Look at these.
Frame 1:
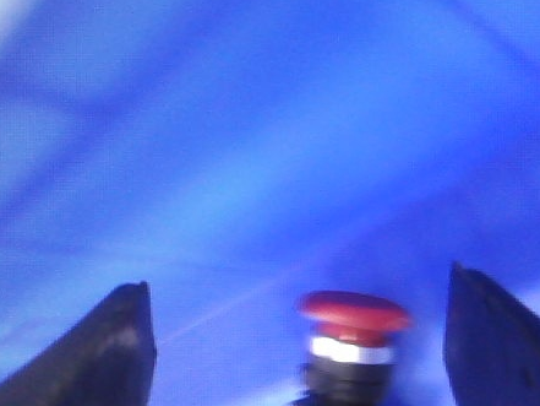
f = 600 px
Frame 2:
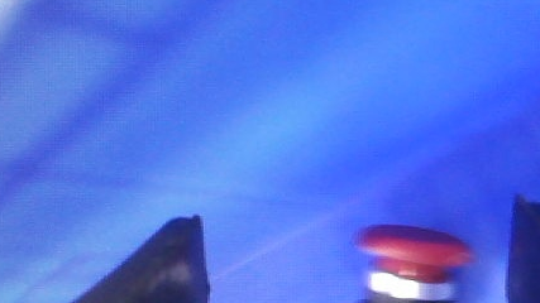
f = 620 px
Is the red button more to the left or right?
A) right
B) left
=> A
